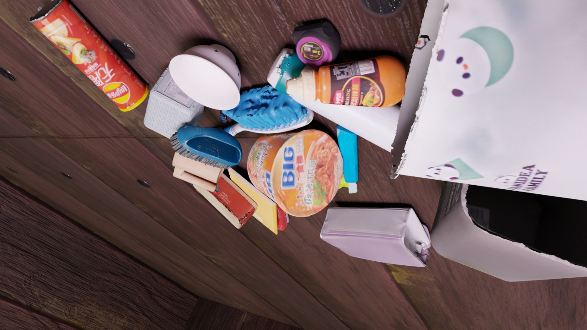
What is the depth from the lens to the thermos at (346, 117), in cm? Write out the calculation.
Edge pixels: (272, 63), (395, 130)
True size parallel to the image plane ~ 20.3 cm
Size in the image = sqrt((395 - 272)**2 + (130 - 63)**2) = 140 px
Focal length ~ 420 px
Distance = focal length * true size / size in the image = 420 * 20.3 / 140 = 60.9 cm
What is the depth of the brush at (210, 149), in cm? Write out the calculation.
Edge pixels: (170, 137), (241, 158)
True size parallel to the image plane ~ 13.4 cm
Size in the image = sqrt((241 - 170)**2 + (158 - 137)**2) = 74 px
Distance = focal length * true size / size in the image = 420 * 13.4 / 74 = 76.1 cm
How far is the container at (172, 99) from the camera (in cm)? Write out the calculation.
Edge pixels: (156, 81), (196, 125)
True size parallel to the image plane ~ 10.9 cm
Size in the image = sqrt((196 - 156)**2 + (125 - 81)**2) = 59 px
Distance = focal length * true size / size in the image = 420 * 10.9 / 59 = 77.6 cm
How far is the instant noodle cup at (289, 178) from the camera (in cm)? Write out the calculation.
Edge pixels: (247, 171), (343, 171)
True size parallel to the image plane ~ 16.9 cm
Size in the image = 343 - 247 = 96 px
Distance = focal length * true size / size in the image = 420 * 16.9 / 96 = 73.9 cm
